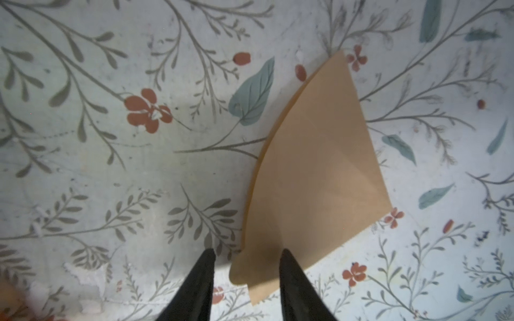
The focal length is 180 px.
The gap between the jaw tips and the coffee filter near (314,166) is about 59 mm.
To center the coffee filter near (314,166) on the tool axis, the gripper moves 38 mm to the right and 37 mm up.
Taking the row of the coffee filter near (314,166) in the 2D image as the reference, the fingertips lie below it.
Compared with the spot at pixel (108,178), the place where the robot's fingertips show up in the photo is lower.
